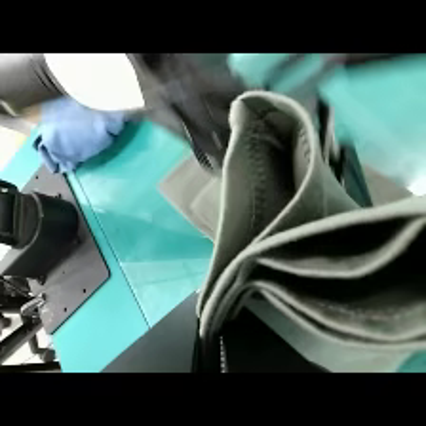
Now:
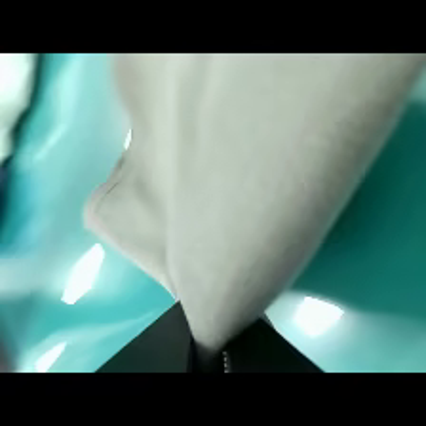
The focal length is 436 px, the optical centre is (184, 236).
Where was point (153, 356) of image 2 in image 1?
on the gripper
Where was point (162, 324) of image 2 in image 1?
on the gripper
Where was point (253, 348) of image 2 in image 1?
on the gripper
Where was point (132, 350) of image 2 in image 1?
on the gripper
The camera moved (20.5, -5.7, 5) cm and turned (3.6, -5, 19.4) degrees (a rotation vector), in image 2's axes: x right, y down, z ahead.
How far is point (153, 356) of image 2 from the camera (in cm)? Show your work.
In image 1: it moves with the camera, so can't triangulate
Depth ≈ 11.1 cm
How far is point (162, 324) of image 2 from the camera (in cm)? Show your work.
In image 1: it moves with the camera, so can't triangulate
Depth ≈ 13.3 cm
